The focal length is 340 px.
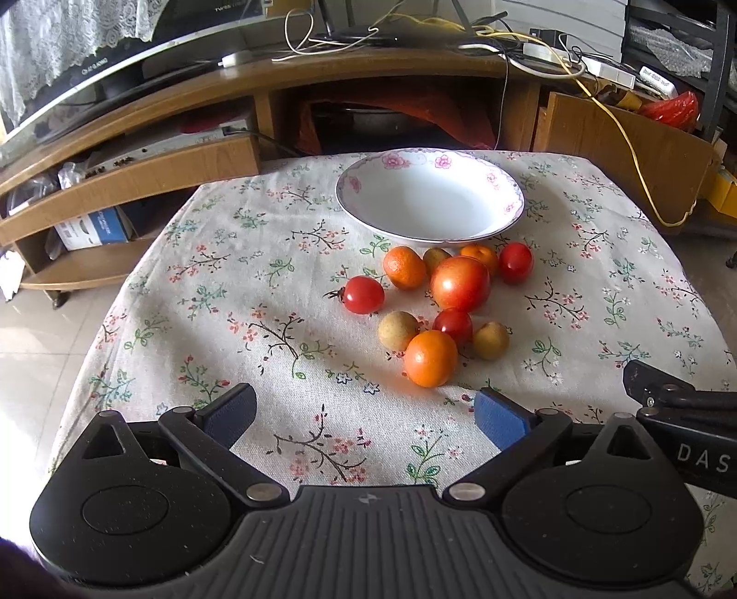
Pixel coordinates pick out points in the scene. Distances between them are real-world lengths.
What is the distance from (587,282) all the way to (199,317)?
333mm

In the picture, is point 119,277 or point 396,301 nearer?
point 396,301

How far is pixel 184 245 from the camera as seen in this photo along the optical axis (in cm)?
31.6

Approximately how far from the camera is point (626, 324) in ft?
0.753

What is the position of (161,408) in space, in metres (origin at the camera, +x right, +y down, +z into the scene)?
(-0.137, 0.064, 0.192)

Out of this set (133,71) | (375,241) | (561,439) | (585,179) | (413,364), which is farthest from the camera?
(133,71)

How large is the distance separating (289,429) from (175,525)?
6.06 inches

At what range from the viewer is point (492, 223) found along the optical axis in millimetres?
305

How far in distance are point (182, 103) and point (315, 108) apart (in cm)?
20.2

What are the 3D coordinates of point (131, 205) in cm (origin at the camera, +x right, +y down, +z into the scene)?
(-48.2, -21.4, 55.5)

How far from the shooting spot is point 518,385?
210 mm

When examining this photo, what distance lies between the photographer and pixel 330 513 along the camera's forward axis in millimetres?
55

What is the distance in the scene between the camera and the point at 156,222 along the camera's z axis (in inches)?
24.01

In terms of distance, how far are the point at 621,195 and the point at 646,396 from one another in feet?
1.162

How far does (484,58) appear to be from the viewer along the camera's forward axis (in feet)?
1.196

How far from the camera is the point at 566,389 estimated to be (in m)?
0.201

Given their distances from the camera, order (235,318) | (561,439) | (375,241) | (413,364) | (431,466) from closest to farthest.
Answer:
(561,439) < (431,466) < (413,364) < (235,318) < (375,241)

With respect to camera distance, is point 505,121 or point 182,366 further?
point 505,121

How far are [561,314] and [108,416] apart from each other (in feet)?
0.947

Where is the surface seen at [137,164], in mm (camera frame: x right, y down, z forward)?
(-336, -213, 385)

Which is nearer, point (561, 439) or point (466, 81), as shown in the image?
point (561, 439)

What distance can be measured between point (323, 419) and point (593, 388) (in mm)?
184

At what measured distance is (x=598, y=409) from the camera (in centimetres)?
18.6
